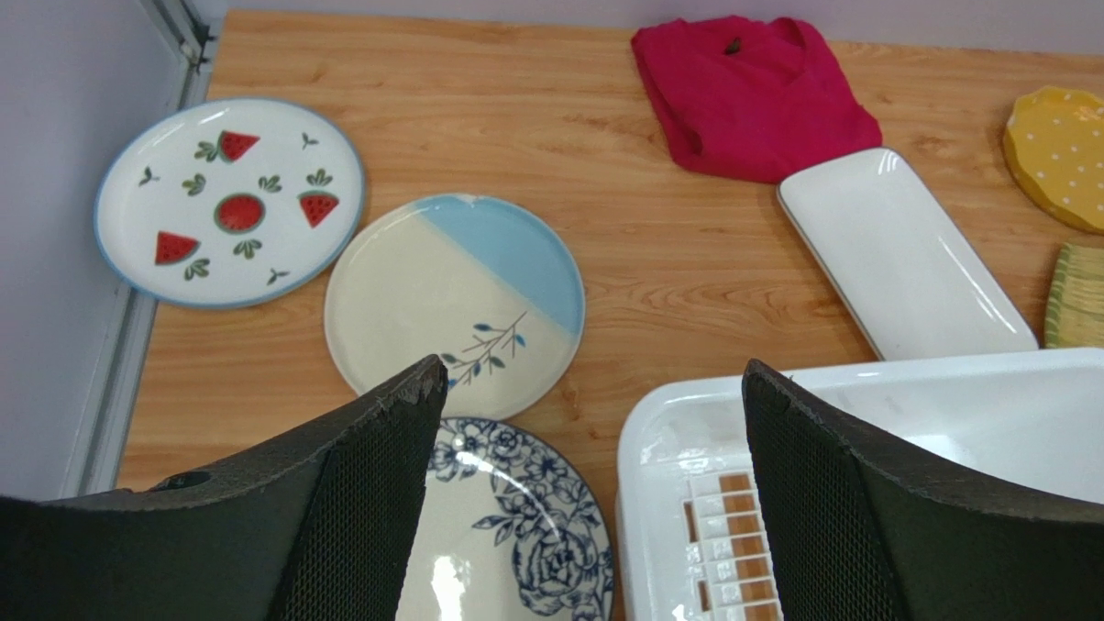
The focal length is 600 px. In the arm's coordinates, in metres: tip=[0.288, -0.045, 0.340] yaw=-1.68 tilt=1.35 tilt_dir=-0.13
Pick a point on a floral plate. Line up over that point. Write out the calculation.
Floral plate: at (511, 562)
Going straight down, the gripper lands at: (539, 518)
Gap right in the image ≈ -0.018 m
Gap up in the image ≈ -0.029 m
Image right, in the arm's axes = (cos(yaw), sin(yaw)) = (cos(-1.68), sin(-1.68)) = (-0.109, -0.994)
Image up, in the arm's axes = (-sin(yaw), cos(yaw)) = (0.994, -0.109)
Move = gap right × image right + gap up × image up = -0.018 × (-0.109, -0.994) + (-0.029) × (0.994, -0.109) = (-0.027, 0.021) m
Goal = tip + move = (0.288, -0.045) + (-0.027, 0.021) = (0.261, -0.024) m
Length of the move = √((-0.027)² + 0.021²) = 0.034 m
Lined up already (within 0.02 m)? 0.034 ≥ 0.02, so no
